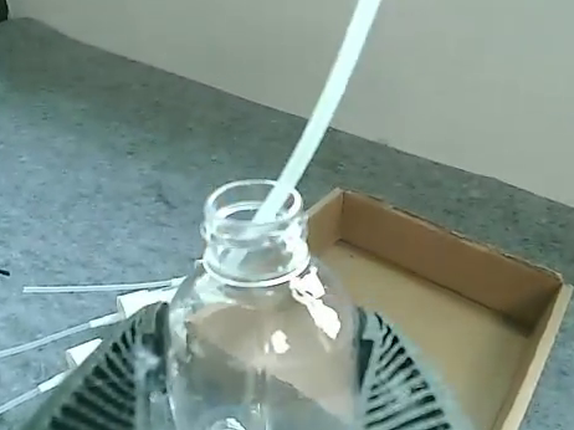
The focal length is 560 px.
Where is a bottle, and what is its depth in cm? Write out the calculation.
Location: (264, 324)
Edges: (169, 346), (357, 346)
Size in the image = 357 - 169 = 188 px
Actual size ≈ 3.7 cm
Depth = focal length × actual size / size in the image = 560 × 3.7 / 188 = 11.0 cm
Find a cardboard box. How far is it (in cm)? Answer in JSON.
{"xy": [482, 310], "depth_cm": 34.8}
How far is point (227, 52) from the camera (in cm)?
56.9
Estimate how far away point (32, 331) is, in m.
0.311
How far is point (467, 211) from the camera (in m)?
0.438
